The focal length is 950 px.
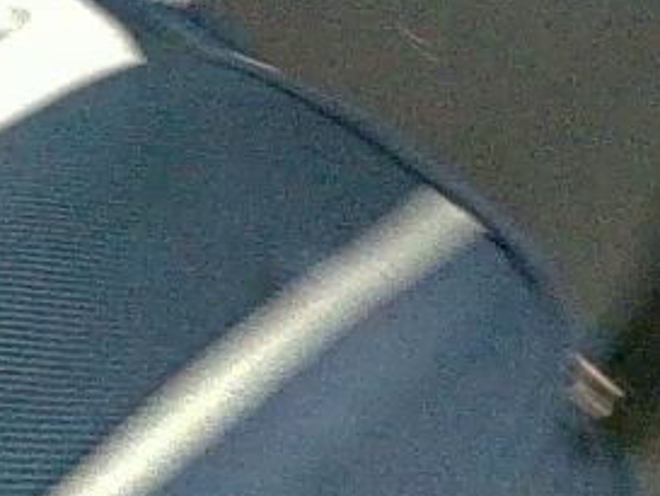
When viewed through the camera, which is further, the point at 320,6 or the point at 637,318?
the point at 320,6

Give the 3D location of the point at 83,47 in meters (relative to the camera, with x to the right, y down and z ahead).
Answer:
(-0.073, -0.059, 0.289)

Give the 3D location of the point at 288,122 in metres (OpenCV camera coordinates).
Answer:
(-0.012, -0.035, 0.279)

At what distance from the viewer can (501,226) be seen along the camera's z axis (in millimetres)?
238

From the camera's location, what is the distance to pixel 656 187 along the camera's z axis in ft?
1.645

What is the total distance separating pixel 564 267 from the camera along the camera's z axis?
443 millimetres

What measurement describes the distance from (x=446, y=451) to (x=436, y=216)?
2.50 inches

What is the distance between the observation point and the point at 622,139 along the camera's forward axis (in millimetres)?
524

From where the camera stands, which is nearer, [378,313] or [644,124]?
[378,313]

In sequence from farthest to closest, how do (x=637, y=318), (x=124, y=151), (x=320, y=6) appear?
(x=320, y=6), (x=124, y=151), (x=637, y=318)

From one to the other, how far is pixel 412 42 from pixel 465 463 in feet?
1.178

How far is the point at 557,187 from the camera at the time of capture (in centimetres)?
48.0

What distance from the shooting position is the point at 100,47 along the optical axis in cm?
28.9

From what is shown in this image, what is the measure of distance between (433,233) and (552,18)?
38.4 centimetres

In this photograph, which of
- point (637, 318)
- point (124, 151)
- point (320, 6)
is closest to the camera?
point (637, 318)

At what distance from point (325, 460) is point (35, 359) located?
71 mm

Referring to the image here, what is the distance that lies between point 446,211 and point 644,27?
417mm

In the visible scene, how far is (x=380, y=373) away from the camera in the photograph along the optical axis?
218mm

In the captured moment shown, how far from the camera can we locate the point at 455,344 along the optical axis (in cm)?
22.4

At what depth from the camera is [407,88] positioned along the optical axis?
50.4 centimetres

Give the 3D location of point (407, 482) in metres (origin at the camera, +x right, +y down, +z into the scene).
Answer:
(0.017, 0.051, 0.204)

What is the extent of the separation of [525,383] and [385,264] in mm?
45
